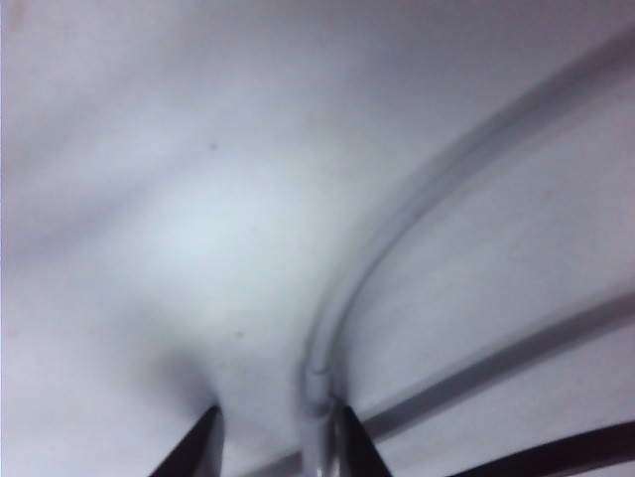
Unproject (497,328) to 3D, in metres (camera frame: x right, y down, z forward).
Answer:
(0.038, 0.020, 0.100)

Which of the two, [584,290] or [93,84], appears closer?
[93,84]

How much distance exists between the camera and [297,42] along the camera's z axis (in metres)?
0.072

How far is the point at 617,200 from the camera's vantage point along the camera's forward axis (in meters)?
0.089

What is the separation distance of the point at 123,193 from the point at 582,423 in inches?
4.76

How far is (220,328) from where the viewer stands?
94 millimetres

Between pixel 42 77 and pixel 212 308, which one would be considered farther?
pixel 212 308

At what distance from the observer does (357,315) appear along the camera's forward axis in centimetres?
9.3

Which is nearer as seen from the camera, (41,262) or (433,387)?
(41,262)

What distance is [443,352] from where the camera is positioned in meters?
0.101

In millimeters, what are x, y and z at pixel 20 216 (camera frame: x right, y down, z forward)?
(-54, -4, 81)

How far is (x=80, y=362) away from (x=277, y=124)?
0.218 ft

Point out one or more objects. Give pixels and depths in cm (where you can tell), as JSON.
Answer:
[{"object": "white table", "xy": [150, 199], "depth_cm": 8.2}, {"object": "thin white Type-C charging cable", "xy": [397, 224]}]

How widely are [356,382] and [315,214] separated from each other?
0.042 meters

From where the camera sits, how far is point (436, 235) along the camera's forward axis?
0.287 feet

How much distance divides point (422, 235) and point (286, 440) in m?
0.060

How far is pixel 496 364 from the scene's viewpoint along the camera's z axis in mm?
104

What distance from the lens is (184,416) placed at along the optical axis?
0.106m
